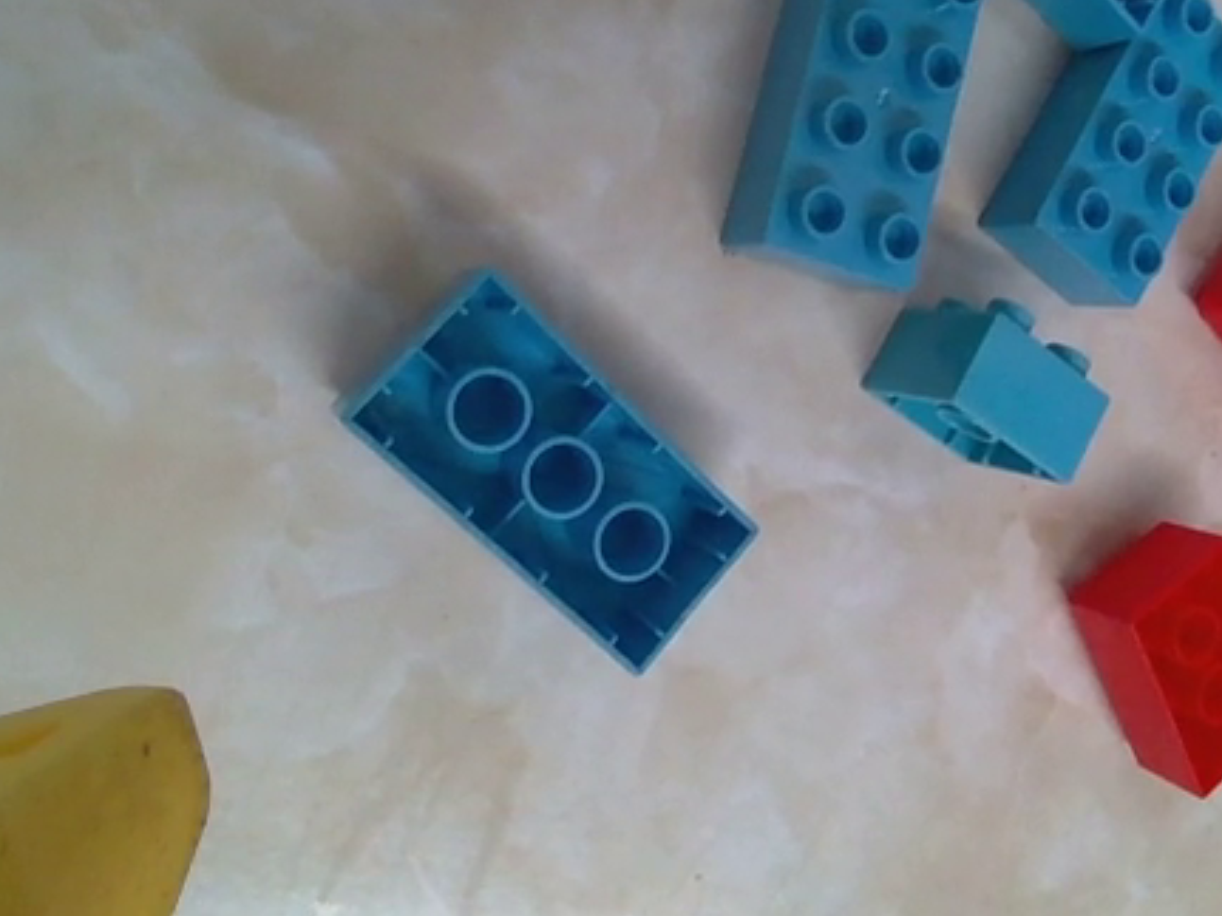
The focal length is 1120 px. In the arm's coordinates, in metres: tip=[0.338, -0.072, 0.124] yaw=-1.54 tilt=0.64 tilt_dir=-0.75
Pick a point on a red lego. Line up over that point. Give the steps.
Red lego: pixel (1169, 622)
Going straight down, the gripper lands at: (489, 554)
Offset right in the picture ≈ 0.140 m
Offset up in the picture ≈ -0.026 m
Picture right, in the arm's axes = (cos(yaw), sin(yaw)) = (cos(-1.54), sin(-1.54)) = (0.031, -1.000)
Picture up, in the arm's axes = (-sin(yaw), cos(yaw)) = (1.000, 0.031)
Move = offset right × picture right + offset up × picture up = 0.140 × (0.031, -1.000) + (-0.026) × (1.000, 0.031) = (-0.022, -0.141) m
Target = tip + move = (0.338, -0.072) + (-0.022, -0.141) = (0.316, -0.213) m
Length of the move = √((-0.022)² + (-0.141)²) = 0.143 m
Lined up to begin with (within 0.02 m)? 0.143 ≥ 0.02, so no
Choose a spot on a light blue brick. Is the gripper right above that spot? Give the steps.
Light blue brick: pixel (1010, 401)
Going straight down, the gripper lands at: (489, 554)
Offset right in the picture ≈ 0.090 m
Offset up in the picture ≈ 0.022 m
Picture right, in the arm's axes = (cos(yaw), sin(yaw)) = (cos(-1.54), sin(-1.54)) = (0.031, -1.000)
Picture up, in the arm's axes = (-sin(yaw), cos(yaw)) = (1.000, 0.031)
Move = offset right × picture right + offset up × picture up = 0.090 × (0.031, -1.000) + 0.022 × (1.000, 0.031) = (0.025, -0.089) m
Target = tip + move = (0.338, -0.072) + (0.025, -0.089) = (0.363, -0.161) m
Length of the move = √(0.025² + (-0.089)²) = 0.092 m
Lined up (within 0.02 m)? 0.092 ≥ 0.02, so no
